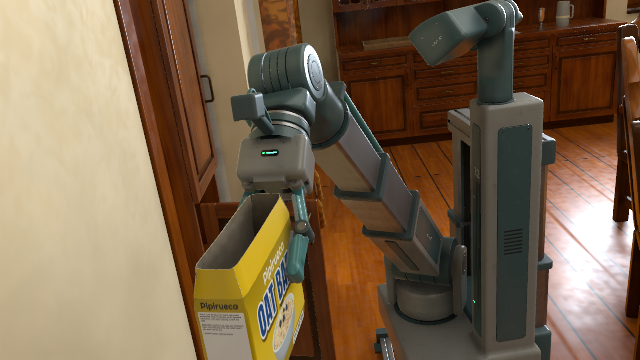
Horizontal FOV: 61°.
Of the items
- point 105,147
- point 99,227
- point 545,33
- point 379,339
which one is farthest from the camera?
point 545,33

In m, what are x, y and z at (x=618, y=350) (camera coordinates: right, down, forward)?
(1.188, 0.678, 2.145)

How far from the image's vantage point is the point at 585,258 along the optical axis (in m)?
2.797

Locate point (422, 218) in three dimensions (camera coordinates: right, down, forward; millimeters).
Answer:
(197, 74, 1038)

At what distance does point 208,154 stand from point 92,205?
1.438 m

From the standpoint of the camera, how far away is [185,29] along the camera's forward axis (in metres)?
1.956

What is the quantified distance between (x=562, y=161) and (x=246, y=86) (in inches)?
113.34

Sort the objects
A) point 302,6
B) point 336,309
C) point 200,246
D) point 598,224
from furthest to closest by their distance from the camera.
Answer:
1. point 302,6
2. point 598,224
3. point 336,309
4. point 200,246

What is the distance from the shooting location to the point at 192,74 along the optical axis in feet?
6.524

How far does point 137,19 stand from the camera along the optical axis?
1657mm

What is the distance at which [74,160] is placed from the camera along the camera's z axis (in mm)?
648

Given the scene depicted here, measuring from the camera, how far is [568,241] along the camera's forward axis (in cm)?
297.7

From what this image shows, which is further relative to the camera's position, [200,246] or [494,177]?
[200,246]

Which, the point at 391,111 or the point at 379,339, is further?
the point at 391,111

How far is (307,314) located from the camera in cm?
198.3

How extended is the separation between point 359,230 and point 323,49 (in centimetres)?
228.5

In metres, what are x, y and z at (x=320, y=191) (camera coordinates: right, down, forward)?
(0.003, 0.060, 2.819)

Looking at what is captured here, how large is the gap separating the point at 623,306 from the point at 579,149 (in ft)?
7.140

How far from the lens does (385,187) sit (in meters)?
0.852

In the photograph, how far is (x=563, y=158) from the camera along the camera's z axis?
13.603 ft

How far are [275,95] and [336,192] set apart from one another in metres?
0.304

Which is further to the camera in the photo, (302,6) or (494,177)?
(302,6)

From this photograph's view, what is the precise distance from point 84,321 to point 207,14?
5.446ft
